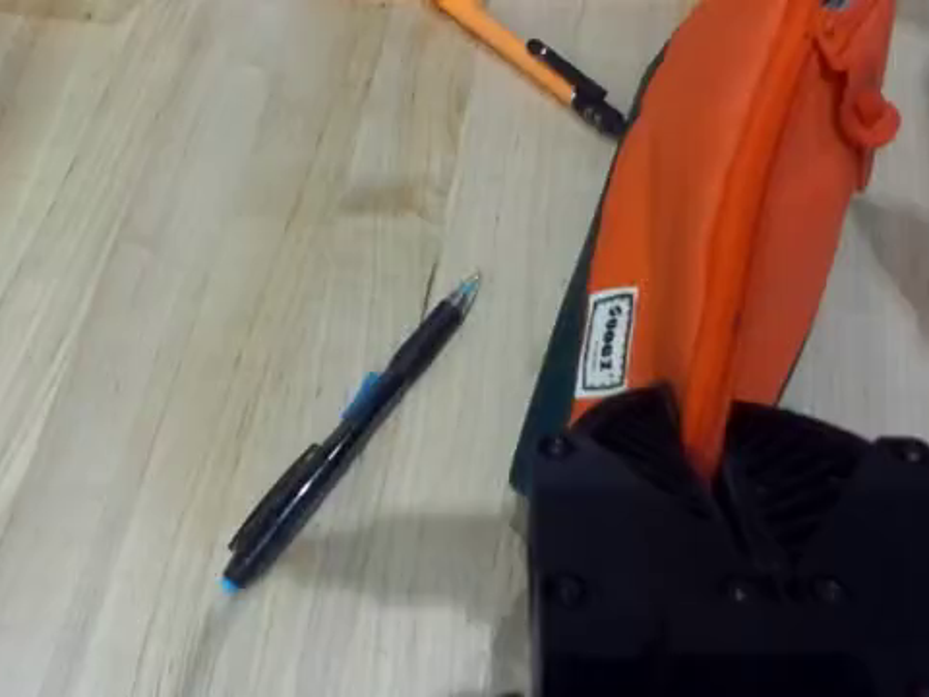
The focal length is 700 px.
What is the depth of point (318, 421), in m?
0.27
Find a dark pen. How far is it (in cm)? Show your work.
Pixel: (355, 426)
Edges: (225, 583), (475, 277)
Size in pixels = √((475 - 225)² + (583 - 277)²) = 395 px
Actual size ≈ 14.4 cm
Distance from the camera = focal length · actual size / size in pixels = 700 · 14.4 / 395 = 25.5 cm
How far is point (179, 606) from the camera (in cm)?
24.8
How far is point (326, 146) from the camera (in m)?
0.31
